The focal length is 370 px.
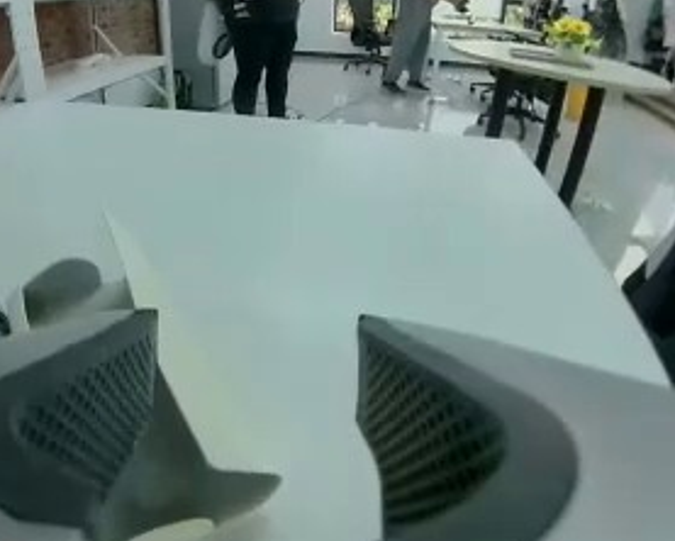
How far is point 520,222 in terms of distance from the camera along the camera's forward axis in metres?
0.320

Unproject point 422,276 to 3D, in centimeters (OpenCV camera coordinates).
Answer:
(5.8, 0.5, 26.5)

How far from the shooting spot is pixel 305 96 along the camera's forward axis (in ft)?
10.570

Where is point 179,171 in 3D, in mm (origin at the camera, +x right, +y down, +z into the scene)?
(-162, -96, 346)

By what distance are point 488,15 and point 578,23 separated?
174.97 inches

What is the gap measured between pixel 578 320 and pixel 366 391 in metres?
0.187

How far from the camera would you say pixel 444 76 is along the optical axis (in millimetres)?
4124

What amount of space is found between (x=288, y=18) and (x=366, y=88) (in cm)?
203.7

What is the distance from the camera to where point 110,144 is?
1.249 ft

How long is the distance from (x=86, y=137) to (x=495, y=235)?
48.8cm

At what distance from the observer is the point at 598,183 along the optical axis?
2231mm

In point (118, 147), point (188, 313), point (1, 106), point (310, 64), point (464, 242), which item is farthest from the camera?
point (310, 64)

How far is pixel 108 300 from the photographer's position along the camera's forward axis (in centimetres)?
20.4

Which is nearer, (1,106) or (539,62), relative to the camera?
(1,106)

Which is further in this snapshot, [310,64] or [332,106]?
[310,64]

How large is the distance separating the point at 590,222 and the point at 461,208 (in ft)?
6.538

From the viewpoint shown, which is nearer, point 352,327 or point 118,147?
point 352,327

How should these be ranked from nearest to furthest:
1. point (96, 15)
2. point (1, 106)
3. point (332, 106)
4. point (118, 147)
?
point (118, 147) < point (1, 106) < point (96, 15) < point (332, 106)

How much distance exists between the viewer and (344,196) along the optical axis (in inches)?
13.32

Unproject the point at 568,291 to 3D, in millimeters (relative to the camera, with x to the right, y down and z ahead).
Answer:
(162, 22, 257)

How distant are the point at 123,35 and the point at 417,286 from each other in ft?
9.361

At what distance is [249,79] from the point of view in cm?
185.6

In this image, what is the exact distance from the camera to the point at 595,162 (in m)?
2.497
